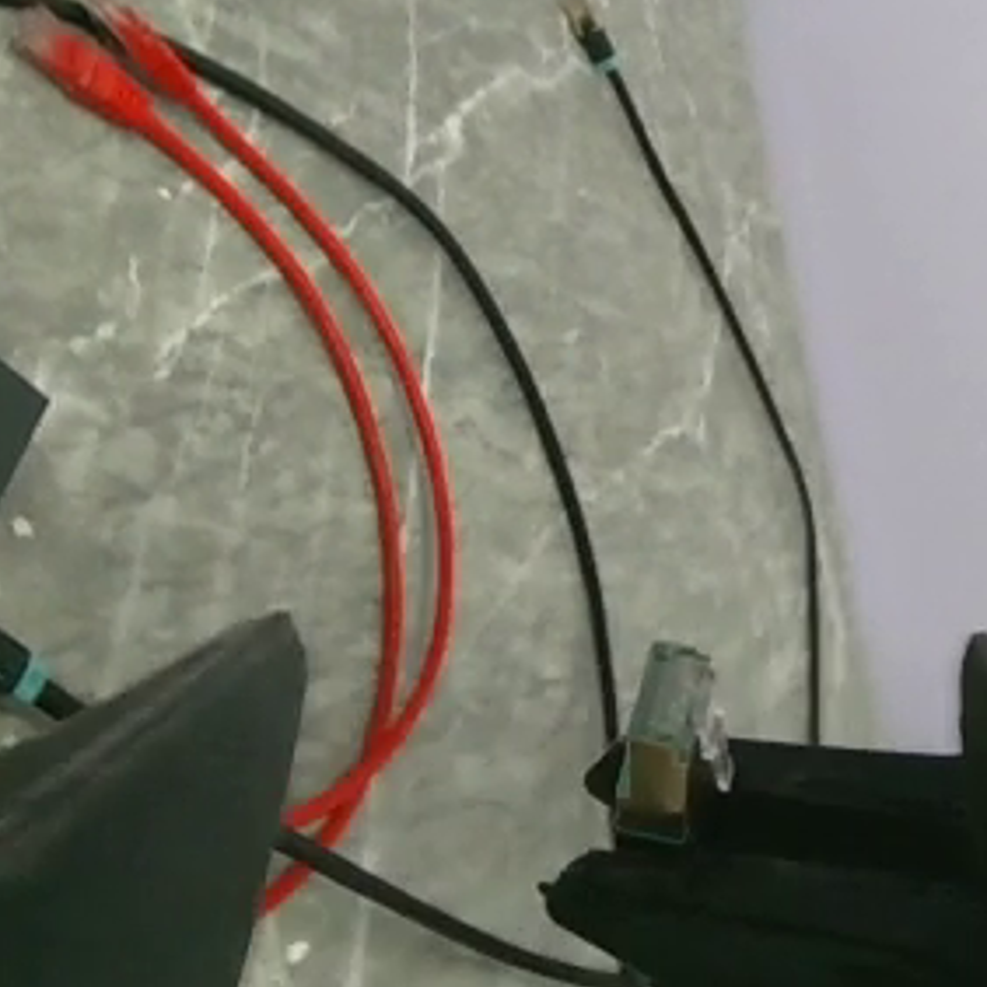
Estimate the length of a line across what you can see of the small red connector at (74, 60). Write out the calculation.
Actual span ≈ 4.4 cm
Edge pixels: (23, 14), (147, 127)
Apparent span = sqrt((147 - 23)^2 + (127 - 14)^2) = 168 px
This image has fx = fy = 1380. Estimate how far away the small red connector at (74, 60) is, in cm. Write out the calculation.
Depth = focal length * actual span / apparent span = 1380 * 4.4 / 168 = 36.1 cm
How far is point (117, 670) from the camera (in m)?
0.357
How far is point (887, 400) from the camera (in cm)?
90.1
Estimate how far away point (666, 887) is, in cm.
15.2
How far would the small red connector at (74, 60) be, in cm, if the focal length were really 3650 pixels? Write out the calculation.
Depth = focal length * actual span / apparent span = 3650 * 4.4 / 168 = 95.6 cm
